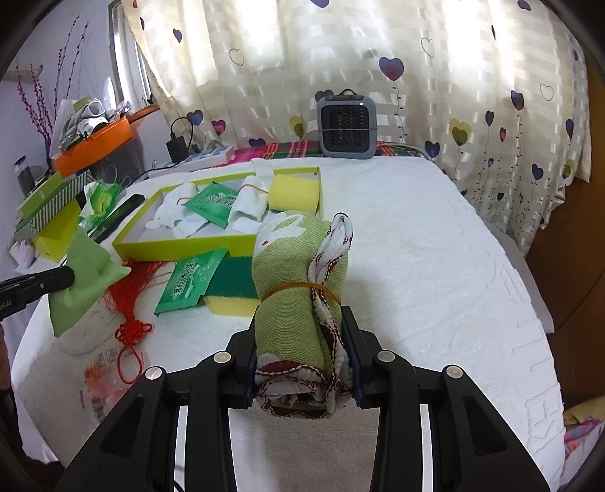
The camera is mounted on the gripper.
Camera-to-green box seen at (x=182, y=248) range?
23.2 centimetres.
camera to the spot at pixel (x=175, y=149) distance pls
50.4 centimetres.
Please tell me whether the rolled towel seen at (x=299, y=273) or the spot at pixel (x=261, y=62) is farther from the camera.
The spot at pixel (x=261, y=62).
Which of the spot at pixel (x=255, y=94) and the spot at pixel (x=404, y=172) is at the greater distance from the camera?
The spot at pixel (x=255, y=94).
